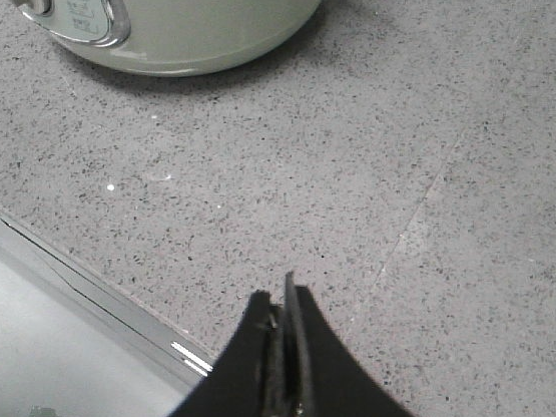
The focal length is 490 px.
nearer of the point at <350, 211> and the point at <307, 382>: the point at <307, 382>
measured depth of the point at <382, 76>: 37.8 cm
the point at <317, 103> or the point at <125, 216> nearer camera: the point at <125, 216>
